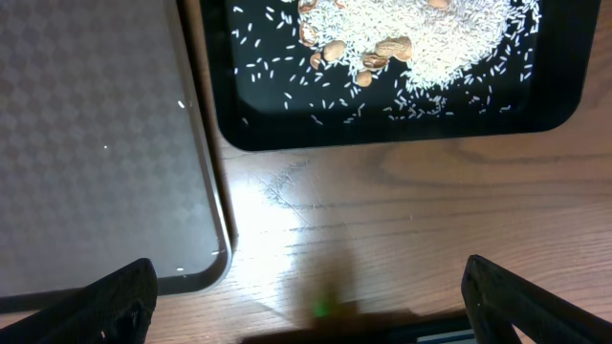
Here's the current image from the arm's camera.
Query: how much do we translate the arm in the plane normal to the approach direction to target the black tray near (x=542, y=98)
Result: right: 0.201m, up: 0.018m
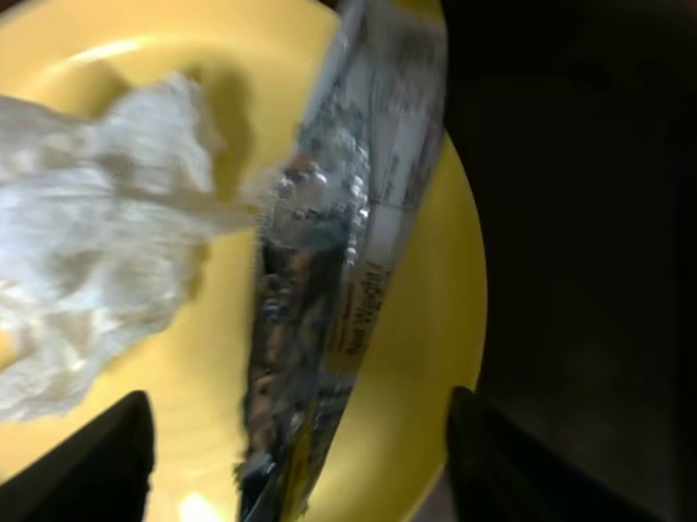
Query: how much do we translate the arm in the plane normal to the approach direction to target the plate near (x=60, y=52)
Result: left: 0.071m, up: 0.069m
